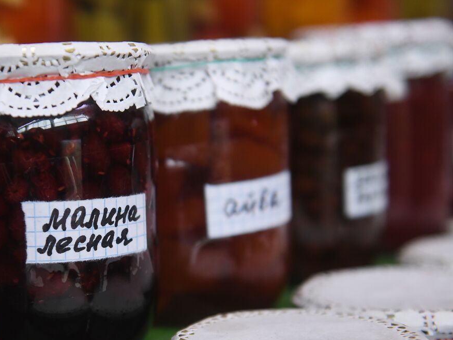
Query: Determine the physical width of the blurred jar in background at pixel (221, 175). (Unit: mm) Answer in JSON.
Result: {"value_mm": 66}
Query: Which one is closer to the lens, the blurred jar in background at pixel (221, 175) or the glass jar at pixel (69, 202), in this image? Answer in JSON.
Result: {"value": "glass jar"}
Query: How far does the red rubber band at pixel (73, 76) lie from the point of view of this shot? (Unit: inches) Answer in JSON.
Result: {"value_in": 18.3}
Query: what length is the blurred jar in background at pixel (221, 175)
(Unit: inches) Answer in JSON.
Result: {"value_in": 5.5}
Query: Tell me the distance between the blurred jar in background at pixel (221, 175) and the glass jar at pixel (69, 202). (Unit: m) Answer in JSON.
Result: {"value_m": 0.120}
